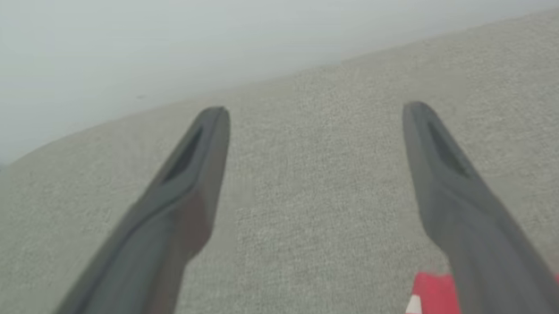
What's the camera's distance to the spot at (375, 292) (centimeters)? 23.5
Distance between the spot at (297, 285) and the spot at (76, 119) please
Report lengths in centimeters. 53.7
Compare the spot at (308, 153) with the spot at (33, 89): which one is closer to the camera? spot at (308, 153)
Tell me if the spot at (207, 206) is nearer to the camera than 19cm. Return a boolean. True
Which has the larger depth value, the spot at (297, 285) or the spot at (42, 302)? spot at (42, 302)
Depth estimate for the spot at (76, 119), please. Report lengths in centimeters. 67.8
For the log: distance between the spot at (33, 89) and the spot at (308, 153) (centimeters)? 48.5
